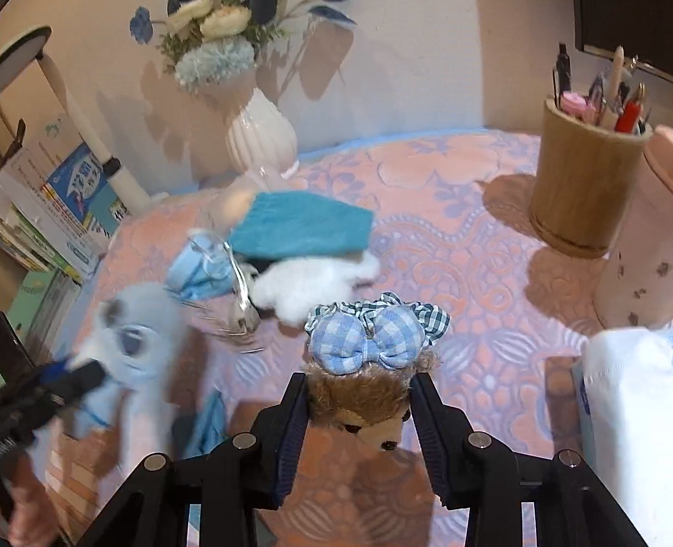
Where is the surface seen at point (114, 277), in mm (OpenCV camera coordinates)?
(-332, -2, 372)

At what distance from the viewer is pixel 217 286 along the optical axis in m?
0.28

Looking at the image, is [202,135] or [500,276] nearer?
[500,276]

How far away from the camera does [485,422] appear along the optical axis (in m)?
0.15

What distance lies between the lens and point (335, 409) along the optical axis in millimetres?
102

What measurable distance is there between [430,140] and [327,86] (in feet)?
0.53

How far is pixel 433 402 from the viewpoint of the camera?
0.295 ft

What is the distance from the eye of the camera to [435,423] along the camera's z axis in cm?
8.0

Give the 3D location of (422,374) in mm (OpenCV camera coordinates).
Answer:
(31, 37, 105)

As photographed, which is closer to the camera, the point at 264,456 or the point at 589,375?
the point at 264,456

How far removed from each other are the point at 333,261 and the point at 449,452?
0.561 feet

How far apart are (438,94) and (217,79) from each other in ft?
0.93

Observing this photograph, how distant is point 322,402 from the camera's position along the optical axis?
103mm

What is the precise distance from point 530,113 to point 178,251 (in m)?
0.53

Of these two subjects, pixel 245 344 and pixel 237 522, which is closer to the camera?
pixel 237 522

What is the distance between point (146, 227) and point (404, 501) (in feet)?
1.60

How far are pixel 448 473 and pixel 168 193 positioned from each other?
592 mm

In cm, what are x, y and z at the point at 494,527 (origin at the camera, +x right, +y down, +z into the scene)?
(3.1, 5.0, 3.9)

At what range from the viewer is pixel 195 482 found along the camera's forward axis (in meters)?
0.06

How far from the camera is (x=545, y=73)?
0.940 feet

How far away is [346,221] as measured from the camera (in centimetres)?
23.8

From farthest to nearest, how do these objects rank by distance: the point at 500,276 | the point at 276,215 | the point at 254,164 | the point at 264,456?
the point at 254,164, the point at 276,215, the point at 500,276, the point at 264,456

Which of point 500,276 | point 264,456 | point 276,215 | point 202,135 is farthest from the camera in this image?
point 202,135
